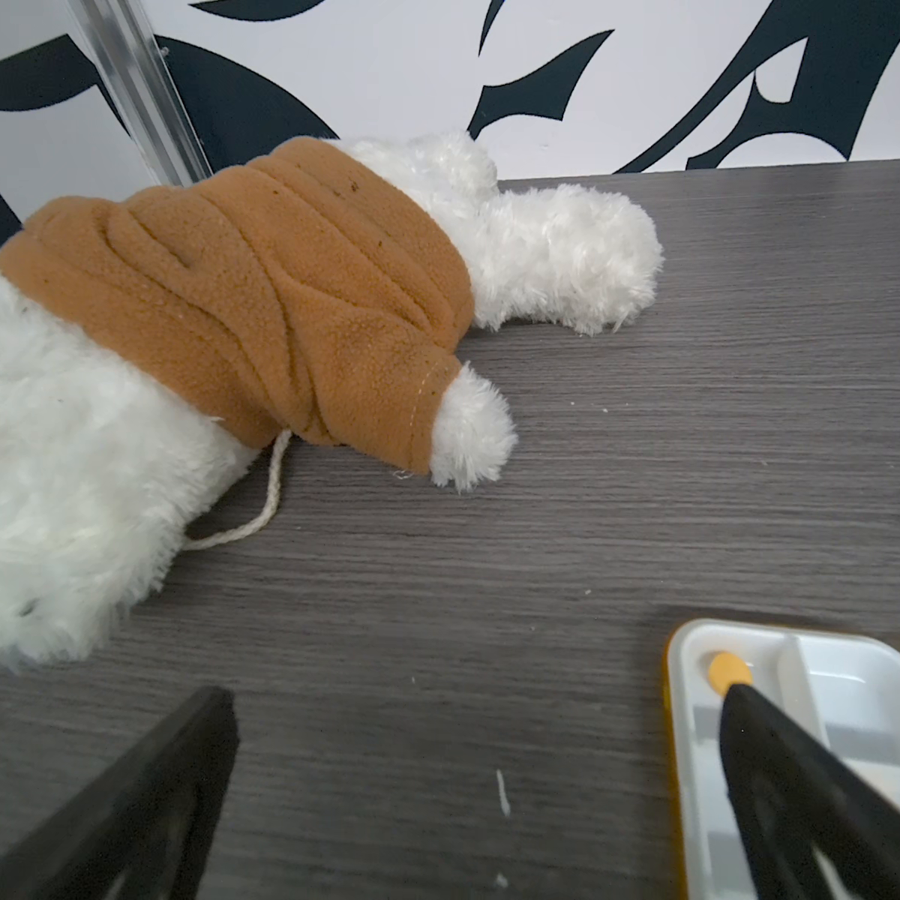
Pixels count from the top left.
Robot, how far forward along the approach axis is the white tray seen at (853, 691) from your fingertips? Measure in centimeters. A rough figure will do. about 3 cm
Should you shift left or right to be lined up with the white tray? right
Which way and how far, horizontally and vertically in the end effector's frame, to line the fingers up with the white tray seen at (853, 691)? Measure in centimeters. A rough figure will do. right: 11 cm; down: 3 cm
